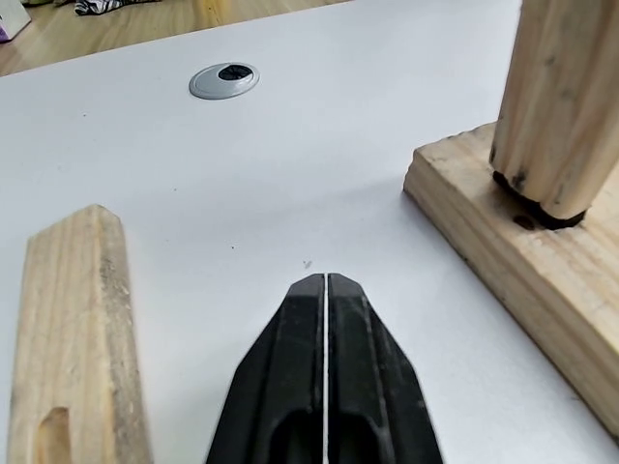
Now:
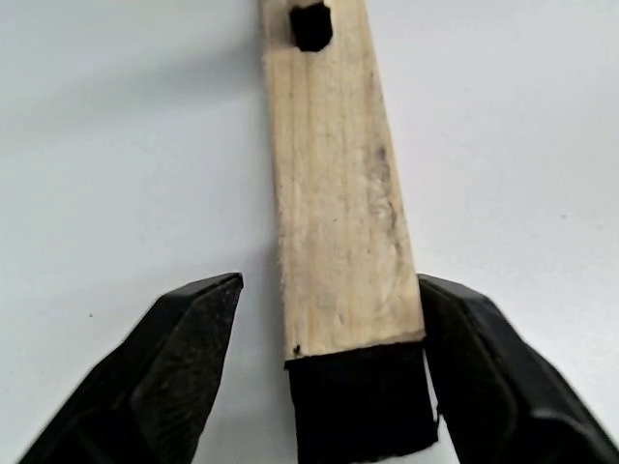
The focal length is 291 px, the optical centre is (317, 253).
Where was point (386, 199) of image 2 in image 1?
moved
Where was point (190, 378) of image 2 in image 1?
on the gripper
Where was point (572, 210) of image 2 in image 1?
out of view
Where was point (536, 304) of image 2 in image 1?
out of view
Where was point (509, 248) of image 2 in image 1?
out of view
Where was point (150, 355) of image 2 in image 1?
on the gripper
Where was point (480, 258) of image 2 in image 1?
out of view
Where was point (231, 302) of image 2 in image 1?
on the gripper
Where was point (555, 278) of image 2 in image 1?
out of view
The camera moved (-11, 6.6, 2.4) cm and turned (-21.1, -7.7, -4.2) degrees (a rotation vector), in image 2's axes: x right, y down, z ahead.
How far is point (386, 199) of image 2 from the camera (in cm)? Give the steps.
Same point in image 1: it moved, so can't triangulate
Estimated depth ≈ 9.1 cm
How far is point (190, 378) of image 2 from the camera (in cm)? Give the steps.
Same point in image 1: it moves with the camera, so can't triangulate
Estimated depth ≈ 6.5 cm
